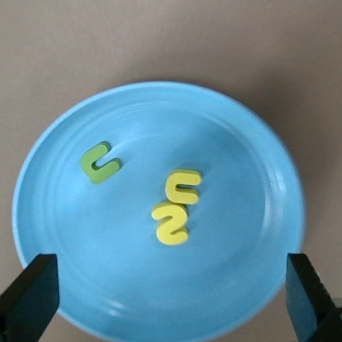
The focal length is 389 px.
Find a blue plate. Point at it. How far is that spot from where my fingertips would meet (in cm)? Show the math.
Where the fingertips would meet: pixel (173, 262), depth ≈ 16.4 cm
Blue plate: pixel (64, 170), depth ≈ 26.6 cm
Forward = object depth - fingertip depth = 26.6 - 16.4 = 10.2 cm
Right of the fingertips ≈ -8.2 cm
Down from the fingertips ≈ -2.4 cm
Total distance = √(forward² + right² + down²) = √(10.2² + (-8.2)² + (-2.4)²) = 13.3 cm
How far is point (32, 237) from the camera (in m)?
0.27
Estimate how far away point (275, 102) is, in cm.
27.7
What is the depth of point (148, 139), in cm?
26.9
